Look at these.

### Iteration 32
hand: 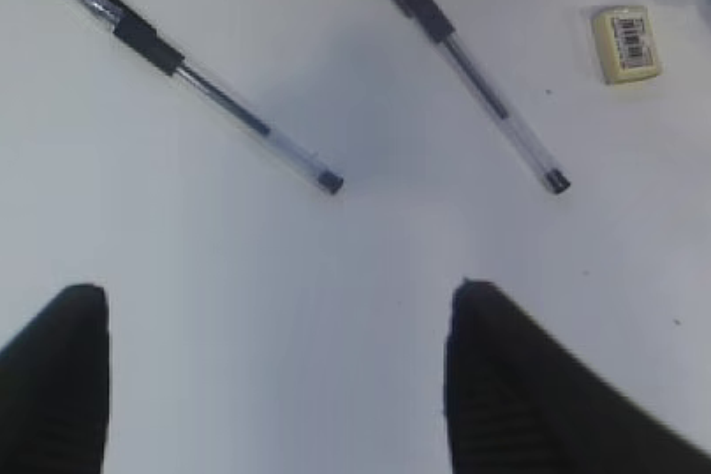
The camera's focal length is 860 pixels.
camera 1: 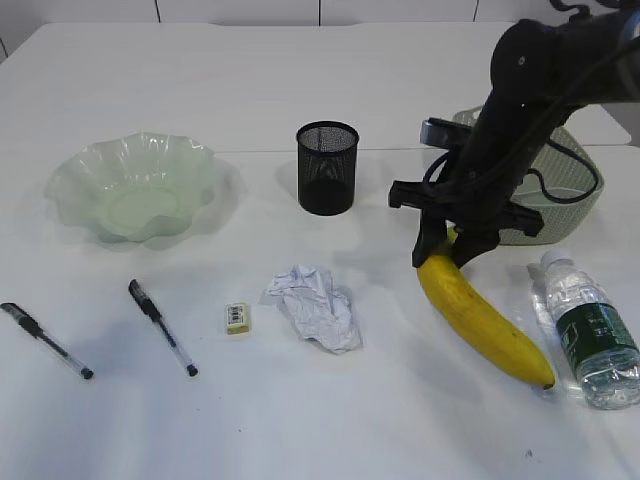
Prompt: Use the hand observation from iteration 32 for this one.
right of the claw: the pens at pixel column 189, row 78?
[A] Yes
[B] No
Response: [B] No

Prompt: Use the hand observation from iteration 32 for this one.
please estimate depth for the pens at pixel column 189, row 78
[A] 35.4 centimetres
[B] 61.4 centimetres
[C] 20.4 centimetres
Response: [A] 35.4 centimetres


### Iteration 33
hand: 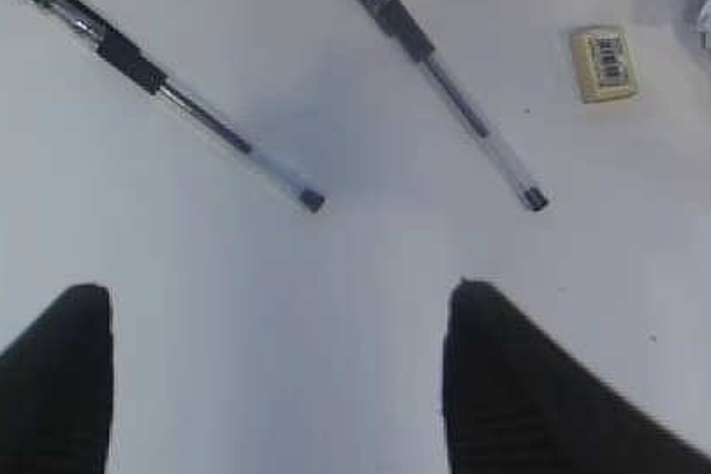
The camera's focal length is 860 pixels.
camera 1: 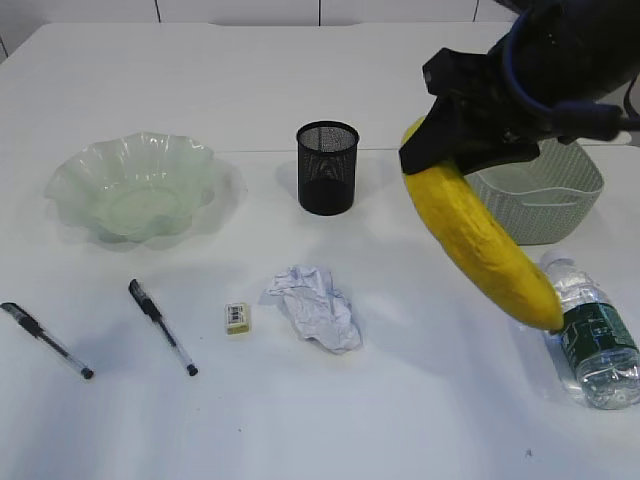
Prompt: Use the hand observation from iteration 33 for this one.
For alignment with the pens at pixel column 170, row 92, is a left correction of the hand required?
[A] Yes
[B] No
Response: [A] Yes

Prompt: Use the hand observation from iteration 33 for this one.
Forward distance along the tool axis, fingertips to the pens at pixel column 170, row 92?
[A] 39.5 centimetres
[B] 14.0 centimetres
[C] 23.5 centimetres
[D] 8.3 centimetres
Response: [C] 23.5 centimetres

